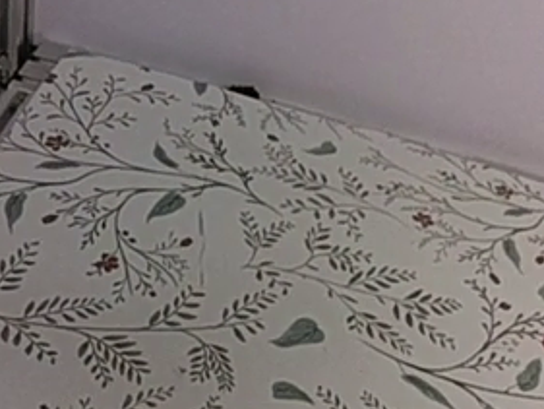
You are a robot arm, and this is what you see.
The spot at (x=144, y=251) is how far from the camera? roughly 38.6 centimetres
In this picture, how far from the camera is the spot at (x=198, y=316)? roughly 36.3 centimetres
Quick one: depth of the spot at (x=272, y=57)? roughly 51.1 centimetres
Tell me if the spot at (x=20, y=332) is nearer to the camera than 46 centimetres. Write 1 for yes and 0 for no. 1
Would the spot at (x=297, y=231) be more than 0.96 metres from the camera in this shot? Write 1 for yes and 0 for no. 0
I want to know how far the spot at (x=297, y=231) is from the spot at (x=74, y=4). roughly 26.1 centimetres
